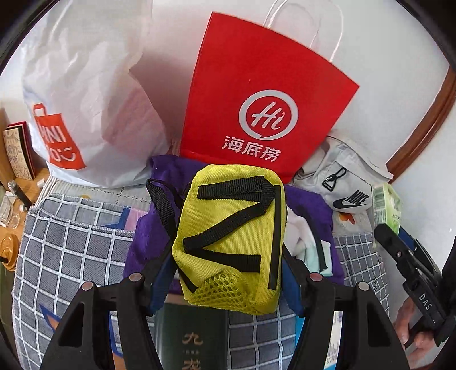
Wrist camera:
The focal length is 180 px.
When a scanner sweeps this picture from top to bottom, does it reach the yellow pouch earlier than the dark book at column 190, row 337? -> Yes
The grey Nike bag at column 341, row 171 sits toward which compass direction, west or east, if this photo was taken with the camera level and looking north? -> East
